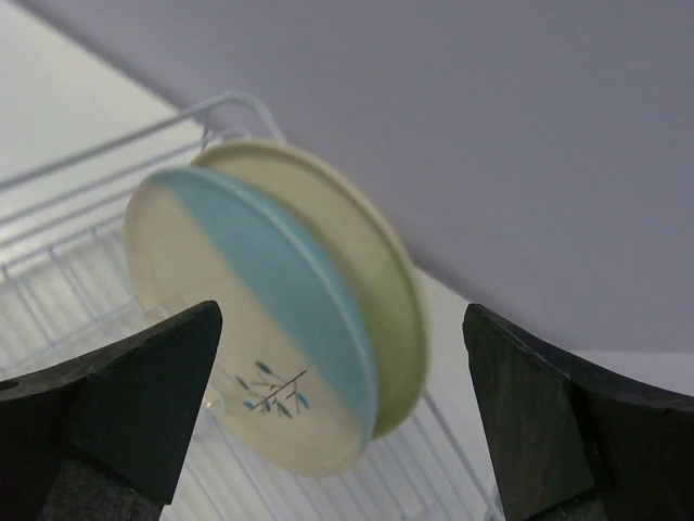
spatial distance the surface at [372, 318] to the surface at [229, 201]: 3.5 inches
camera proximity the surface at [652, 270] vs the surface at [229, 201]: the surface at [229, 201]
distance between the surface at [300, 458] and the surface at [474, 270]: 9.5 inches
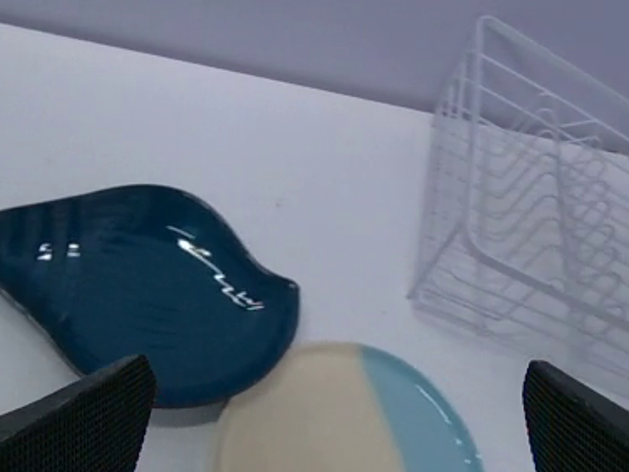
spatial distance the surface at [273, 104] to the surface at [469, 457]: 13.9 inches
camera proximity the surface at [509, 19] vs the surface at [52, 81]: the surface at [52, 81]
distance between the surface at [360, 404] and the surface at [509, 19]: 16.4 inches
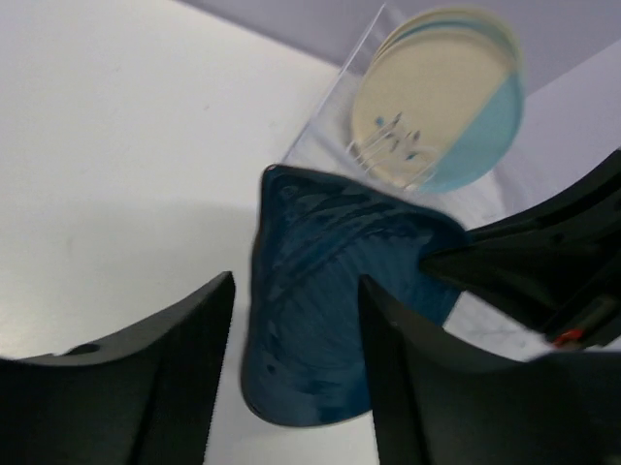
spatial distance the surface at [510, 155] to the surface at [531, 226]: 26.2 inches
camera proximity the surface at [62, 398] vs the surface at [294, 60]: the surface at [62, 398]
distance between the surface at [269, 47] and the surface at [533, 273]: 17.7 inches
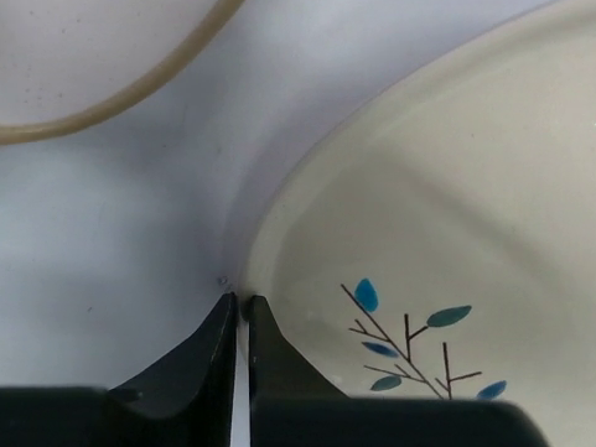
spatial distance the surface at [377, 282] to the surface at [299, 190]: 1.4 inches
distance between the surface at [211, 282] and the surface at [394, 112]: 2.7 inches
